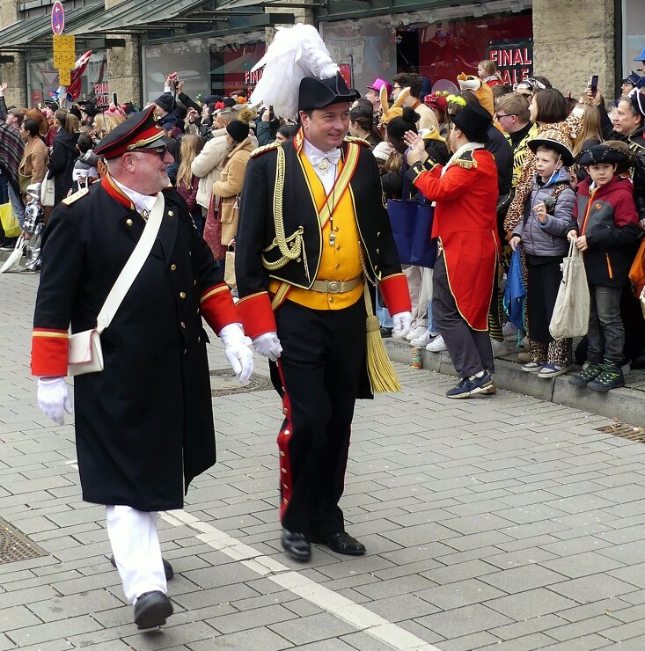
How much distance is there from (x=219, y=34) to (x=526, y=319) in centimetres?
1421

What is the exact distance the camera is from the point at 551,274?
844cm

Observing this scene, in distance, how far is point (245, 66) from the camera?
68.9 feet

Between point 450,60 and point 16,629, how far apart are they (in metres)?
12.5

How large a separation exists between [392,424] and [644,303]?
70.6 inches

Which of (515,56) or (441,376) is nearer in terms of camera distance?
(441,376)

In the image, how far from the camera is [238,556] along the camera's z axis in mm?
5514

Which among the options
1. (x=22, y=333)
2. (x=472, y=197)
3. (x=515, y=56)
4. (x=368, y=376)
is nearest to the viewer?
(x=368, y=376)

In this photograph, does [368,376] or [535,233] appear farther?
[535,233]

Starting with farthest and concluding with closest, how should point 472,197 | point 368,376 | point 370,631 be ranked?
point 472,197 > point 368,376 > point 370,631

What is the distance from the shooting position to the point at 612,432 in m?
7.65

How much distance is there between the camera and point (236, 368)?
4.97m

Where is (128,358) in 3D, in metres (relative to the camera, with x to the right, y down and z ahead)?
(-0.76, 0.13, 4.72)

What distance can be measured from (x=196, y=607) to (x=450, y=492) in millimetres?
1995

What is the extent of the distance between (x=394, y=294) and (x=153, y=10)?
18.2 m

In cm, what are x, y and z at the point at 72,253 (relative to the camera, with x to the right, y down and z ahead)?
(-96, -28, 469)

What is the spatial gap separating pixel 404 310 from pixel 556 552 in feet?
4.30

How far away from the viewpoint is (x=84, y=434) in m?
4.77

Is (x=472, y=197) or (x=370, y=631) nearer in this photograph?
(x=370, y=631)

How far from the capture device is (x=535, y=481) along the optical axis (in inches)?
262

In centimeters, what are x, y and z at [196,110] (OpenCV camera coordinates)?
(-173, -296, 1673)

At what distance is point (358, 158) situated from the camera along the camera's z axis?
5625mm

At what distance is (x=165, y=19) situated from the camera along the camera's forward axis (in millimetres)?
21772
